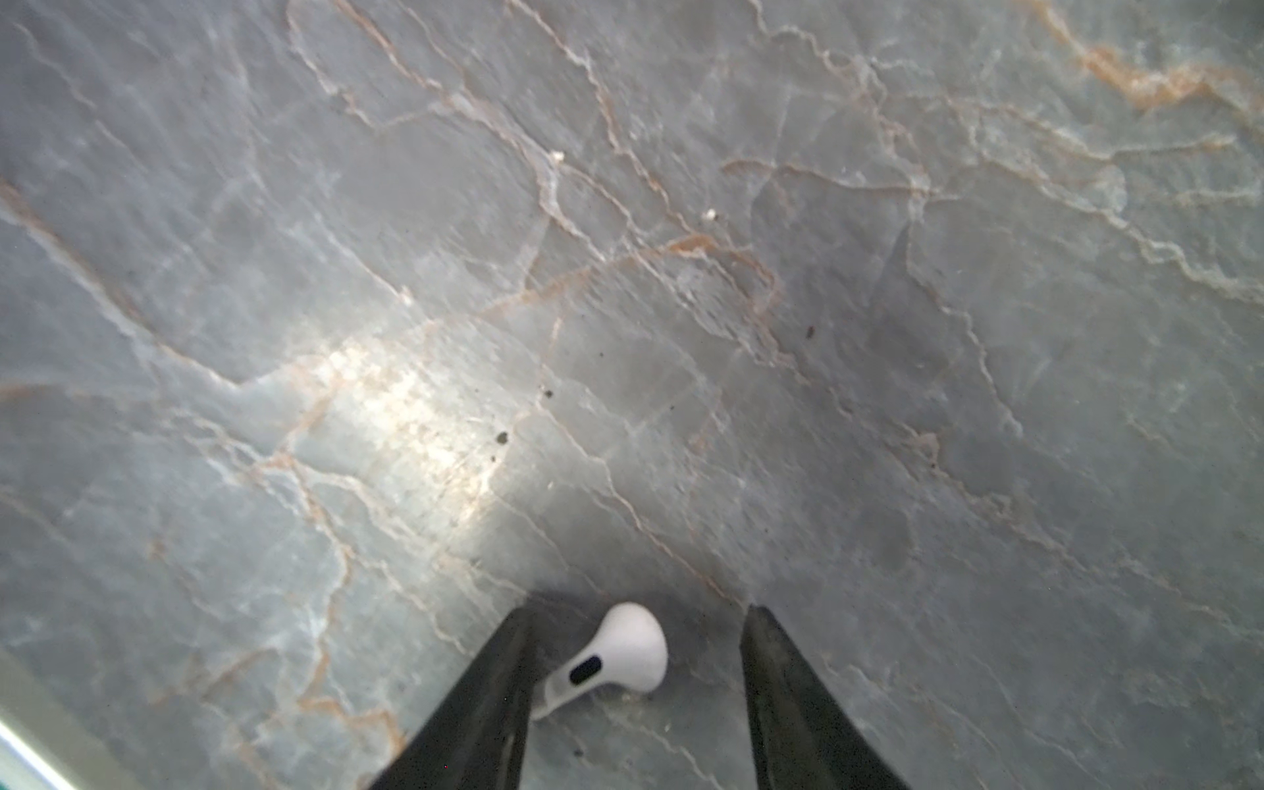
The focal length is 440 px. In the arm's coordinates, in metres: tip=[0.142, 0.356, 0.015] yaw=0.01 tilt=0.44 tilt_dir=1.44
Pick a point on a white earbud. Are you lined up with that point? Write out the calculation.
White earbud: pixel (625, 654)
Going straight down, the gripper lands at: (634, 632)
Gap right in the image ~ -0.002 m
Gap up in the image ~ 0.001 m
Image right, in the arm's axes = (cos(yaw), sin(yaw)) = (cos(0.01), sin(0.01)) = (1.000, 0.010)
Image up, in the arm's axes = (-sin(yaw), cos(yaw)) = (-0.010, 1.000)
Move = gap right * image right + gap up * image up = -0.002 * (1.000, 0.010) + 0.001 * (-0.010, 1.000) = (-0.002, 0.001) m
New position = tip + move = (0.142, 0.356) + (-0.002, 0.001) = (0.140, 0.357) m
Distance to move = sqrt((-0.002)**2 + 0.001**2) = 0.002 m
Lined up (within 0.02 m)? 0.002 < 0.02, so yes
